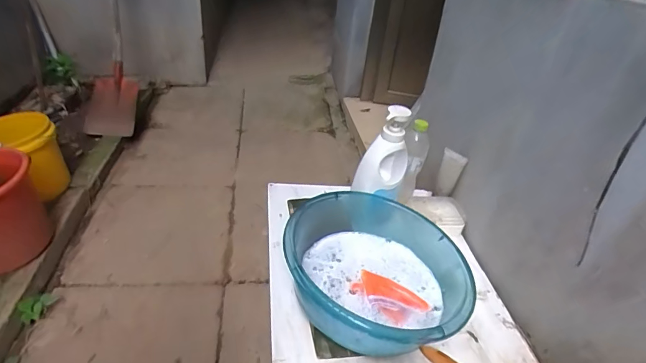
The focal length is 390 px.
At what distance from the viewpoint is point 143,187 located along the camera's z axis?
4.982 ft

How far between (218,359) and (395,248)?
564 mm

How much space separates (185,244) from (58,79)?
1.271 meters

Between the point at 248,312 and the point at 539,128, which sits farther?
the point at 248,312

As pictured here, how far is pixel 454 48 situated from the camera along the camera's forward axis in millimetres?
1051

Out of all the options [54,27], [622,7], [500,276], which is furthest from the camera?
[54,27]

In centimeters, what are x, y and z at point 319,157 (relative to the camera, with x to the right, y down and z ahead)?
(-2.2, -11.9, 187.4)

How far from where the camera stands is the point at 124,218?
1370mm

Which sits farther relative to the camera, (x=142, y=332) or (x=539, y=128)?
(x=142, y=332)

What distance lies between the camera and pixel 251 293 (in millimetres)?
1173

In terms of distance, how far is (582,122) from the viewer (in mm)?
639

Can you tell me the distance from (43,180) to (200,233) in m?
0.553

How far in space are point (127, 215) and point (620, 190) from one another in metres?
1.398

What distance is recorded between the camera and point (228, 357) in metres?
1.011

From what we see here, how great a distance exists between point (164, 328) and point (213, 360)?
164 mm

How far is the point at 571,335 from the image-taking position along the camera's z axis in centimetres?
64.0

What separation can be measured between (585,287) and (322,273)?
16.09 inches

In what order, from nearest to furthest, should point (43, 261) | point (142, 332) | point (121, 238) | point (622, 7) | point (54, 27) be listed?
point (622, 7) → point (142, 332) → point (43, 261) → point (121, 238) → point (54, 27)

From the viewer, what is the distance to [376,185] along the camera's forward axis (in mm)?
853

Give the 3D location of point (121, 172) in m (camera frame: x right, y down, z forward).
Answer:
(-0.884, -0.038, 1.626)

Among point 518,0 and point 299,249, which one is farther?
point 518,0

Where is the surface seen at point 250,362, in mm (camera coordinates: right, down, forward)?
(-191, 468, 1006)

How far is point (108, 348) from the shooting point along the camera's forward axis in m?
0.977
